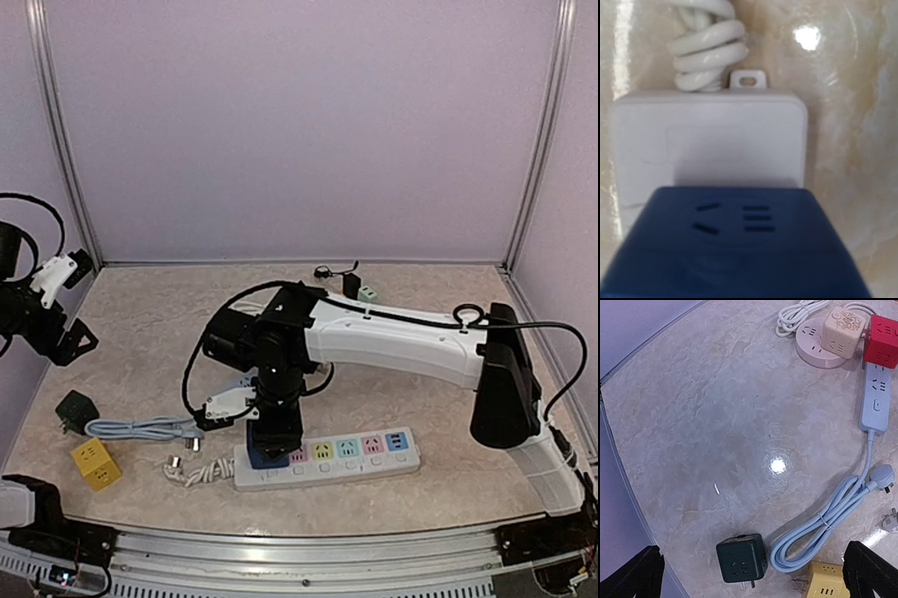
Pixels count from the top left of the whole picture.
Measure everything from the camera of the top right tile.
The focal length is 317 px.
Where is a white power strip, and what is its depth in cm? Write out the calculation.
Position in the image: (709, 146)
Edge pixels: (615, 164), (806, 140)
Apparent size = √((806 − 615)² + (164 − 140)²) = 193 px
Real size ≈ 7.6 cm
Distance = focal length × real size / apparent size = 317 × 7.6 / 193 = 12.5 cm
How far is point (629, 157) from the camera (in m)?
0.12
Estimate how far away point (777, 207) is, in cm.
9.8
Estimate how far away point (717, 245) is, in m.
0.08
